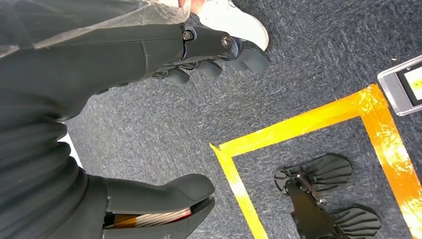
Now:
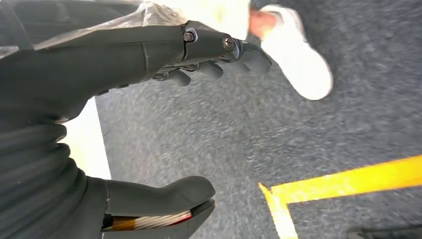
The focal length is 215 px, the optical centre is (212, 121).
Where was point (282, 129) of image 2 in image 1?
[222, 95]
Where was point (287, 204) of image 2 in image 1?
[232, 157]
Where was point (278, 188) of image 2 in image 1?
[224, 146]
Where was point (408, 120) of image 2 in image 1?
[310, 81]
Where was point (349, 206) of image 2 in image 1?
[275, 152]
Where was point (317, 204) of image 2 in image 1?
[253, 154]
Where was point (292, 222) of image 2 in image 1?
[237, 171]
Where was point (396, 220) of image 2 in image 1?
[305, 157]
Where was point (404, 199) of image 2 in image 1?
[309, 141]
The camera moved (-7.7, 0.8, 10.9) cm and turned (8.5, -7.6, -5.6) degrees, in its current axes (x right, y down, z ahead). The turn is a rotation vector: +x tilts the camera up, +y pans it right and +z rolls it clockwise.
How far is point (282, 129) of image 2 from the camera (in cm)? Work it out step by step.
Same point in image 1: (222, 95)
Lens distortion: small
Corrected for the turn = (222, 95) rotated by (-8.5, 7.6, 5.6) degrees = (252, 129)
Shift in x = 252 - 282 = -30 px
Pixels from centre = 252 - 212 = 40 px
Depth = (focal length * move right - pixels from centre * move ahead) / shift = (215 * (-7.7) - 40 * 10.9) / (-30) = (-1655.5 - 436) / (-30) = -2091.5 / (-30) = 69.7 cm
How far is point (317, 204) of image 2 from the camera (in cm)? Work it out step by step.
Same point in image 1: (253, 154)
Lens distortion: small
Corrected for the turn = (253, 154) rotated by (-8.5, 7.6, 5.6) degrees = (280, 195)
Shift in x = 280 - 317 = -37 px
Pixels from centre = 280 - 212 = 68 px
Depth = (focal length * move right - pixels from centre * move ahead) / shift = (215 * (-7.7) - 68 * 10.9) / (-37) = (-1655.5 - 741.2) / (-37) = -2396.7 / (-37) = 64.8 cm
